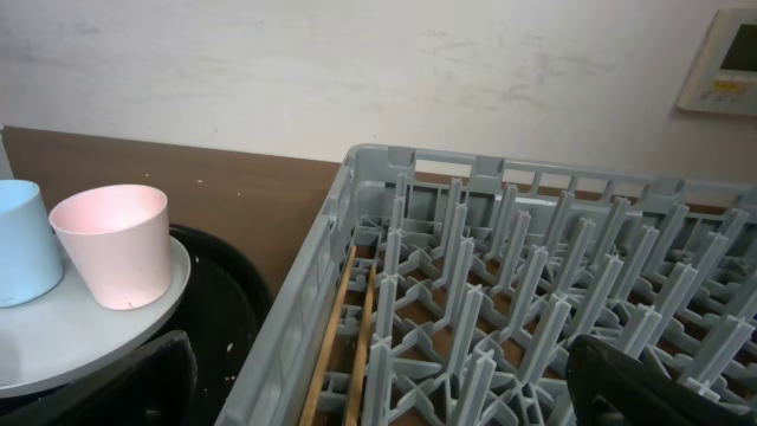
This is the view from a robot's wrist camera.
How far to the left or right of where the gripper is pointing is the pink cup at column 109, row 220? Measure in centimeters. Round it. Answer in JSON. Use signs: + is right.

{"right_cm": -22}

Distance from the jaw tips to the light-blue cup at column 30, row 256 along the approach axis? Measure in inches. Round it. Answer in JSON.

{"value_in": 7}

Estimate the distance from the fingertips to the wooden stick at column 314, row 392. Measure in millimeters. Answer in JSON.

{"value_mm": 178}

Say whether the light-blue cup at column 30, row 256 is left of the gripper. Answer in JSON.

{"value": true}

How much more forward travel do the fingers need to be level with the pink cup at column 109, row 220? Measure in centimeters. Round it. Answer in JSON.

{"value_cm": 21}

